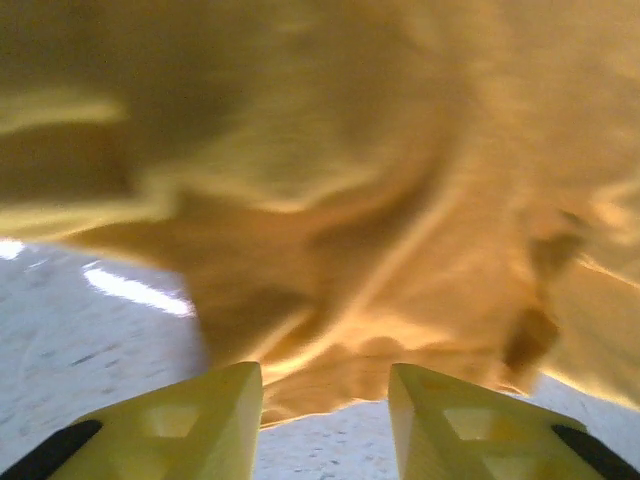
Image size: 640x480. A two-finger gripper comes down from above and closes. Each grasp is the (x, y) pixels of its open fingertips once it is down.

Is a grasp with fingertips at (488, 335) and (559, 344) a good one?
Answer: Yes

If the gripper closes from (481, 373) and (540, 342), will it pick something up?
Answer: No

